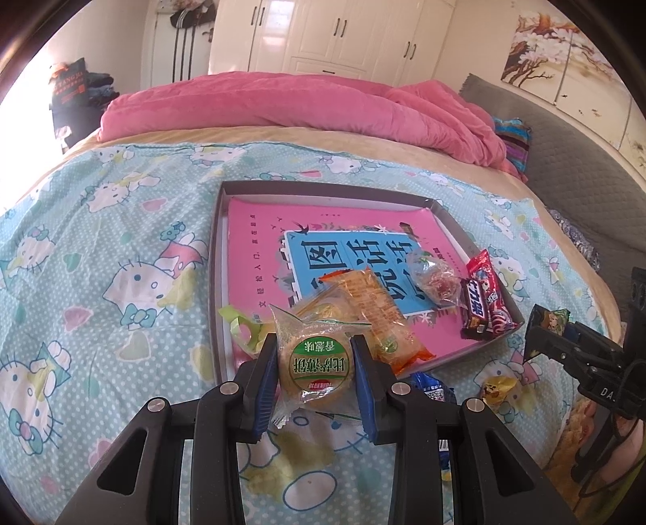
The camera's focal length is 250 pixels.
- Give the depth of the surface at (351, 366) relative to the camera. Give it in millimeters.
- 104 mm
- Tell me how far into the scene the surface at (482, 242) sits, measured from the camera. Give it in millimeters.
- 345 mm
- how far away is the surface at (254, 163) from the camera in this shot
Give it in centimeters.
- 34.3 cm
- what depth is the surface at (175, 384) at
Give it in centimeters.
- 13.3 cm
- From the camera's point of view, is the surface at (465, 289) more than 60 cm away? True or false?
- false
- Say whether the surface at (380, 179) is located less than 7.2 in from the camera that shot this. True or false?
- false
